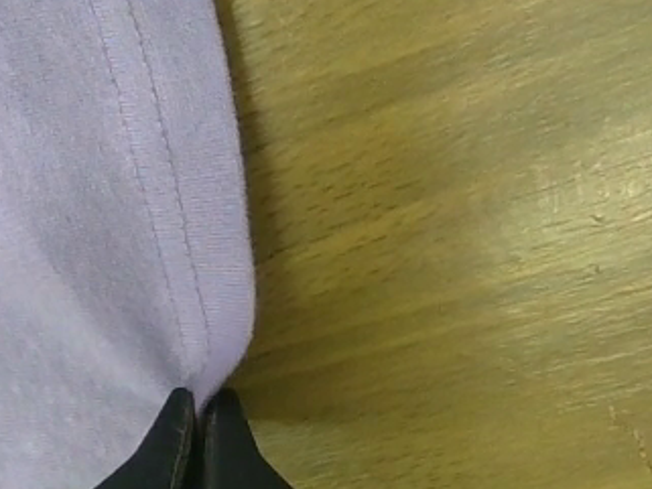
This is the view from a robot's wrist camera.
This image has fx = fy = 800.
the spot at (490, 283) camera range = 0.138 m
the spot at (344, 212) camera distance = 0.135 m
distance the spot at (490, 283) to the spot at (59, 80) = 0.079 m
